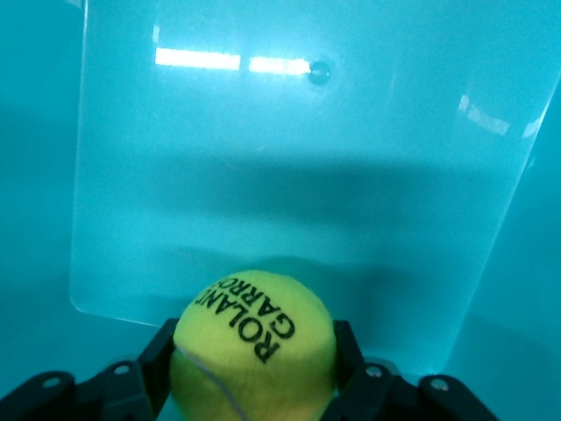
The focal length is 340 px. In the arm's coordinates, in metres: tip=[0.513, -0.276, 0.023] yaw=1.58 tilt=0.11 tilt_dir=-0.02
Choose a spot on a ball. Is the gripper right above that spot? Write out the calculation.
Ball: at (254, 357)
Spot straight below the gripper: (262, 313)
Error right in the image ≈ 0.001 m
Error up in the image ≈ 0.020 m (measured parallel to the ground, though from here the point appears below the landing spot)
Image right, in the arm's axes = (cos(yaw), sin(yaw)) = (cos(1.58), sin(1.58)) = (-0.009, 1.000)
Image up, in the arm's axes = (-sin(yaw), cos(yaw)) = (-1.000, -0.009)
Move = error right × image right + error up × image up = 0.001 × (-0.009, 1.000) + 0.020 × (-1.000, -0.009) = (-0.020, 0.001) m
Goal = tip + move = (0.513, -0.276) + (-0.020, 0.001) = (0.493, -0.275) m
Distance to move = √((-0.020)² + 0.001²) = 0.02002 m
Lined up (within 0.02 m)? 0.02002 ≥ 0.02, so no
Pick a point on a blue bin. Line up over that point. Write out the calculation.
Blue bin: at (363, 151)
Spot straight below the gripper: (262, 313)
Error right in the image ≈ 0.050 m
Error up in the image ≈ 0.087 m
Image right, in the arm's axes = (cos(yaw), sin(yaw)) = (cos(1.58), sin(1.58)) = (-0.009, 1.000)
Image up, in the arm's axes = (-sin(yaw), cos(yaw)) = (-1.000, -0.009)
Move = error right × image right + error up × image up = 0.050 × (-0.009, 1.000) + 0.087 × (-1.000, -0.009) = (-0.087, 0.049) m
Goal = tip + move = (0.513, -0.276) + (-0.087, 0.049) = (0.426, -0.227) m
Distance to move = √((-0.087)² + 0.049²) = 0.100 m
Lined up already (within 0.02 m)? 0.100 ≥ 0.02, so no
